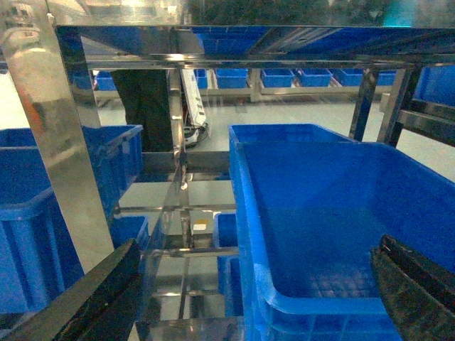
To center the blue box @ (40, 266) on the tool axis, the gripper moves 26.1 centimeters left and 22.2 centimeters down.
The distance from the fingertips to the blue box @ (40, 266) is 39.3 centimeters.
